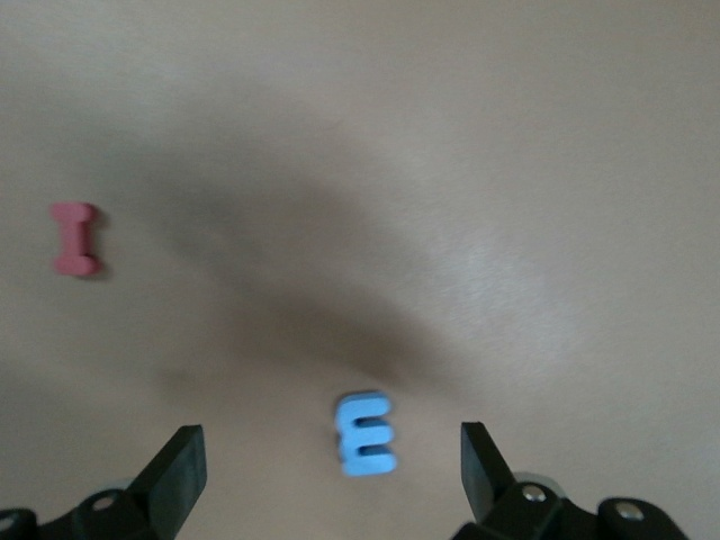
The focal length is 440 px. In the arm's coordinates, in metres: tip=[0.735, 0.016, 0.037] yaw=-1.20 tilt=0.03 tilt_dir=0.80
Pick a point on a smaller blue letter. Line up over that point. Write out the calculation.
Smaller blue letter: at (363, 432)
Going straight down, the gripper lands at: (339, 392)
Error right in the image ≈ 0.011 m
Error up in the image ≈ -0.017 m
Image right, in the arm's axes = (cos(yaw), sin(yaw)) = (cos(-1.20), sin(-1.20)) = (0.362, -0.932)
Image up, in the arm's axes = (-sin(yaw), cos(yaw)) = (0.932, 0.362)
Move = error right · image right + error up · image up = 0.011 · (0.362, -0.932) + (-0.017) · (0.932, 0.362) = (-0.012, -0.016) m
Goal = tip + move = (0.735, 0.016) + (-0.012, -0.016) = (0.723, 0.000) m
Length of the move = √((-0.012)² + (-0.016)²) = 0.02000 m
Already lined up (within 0.02 m)? 0.02000 ≥ 0.02, so no
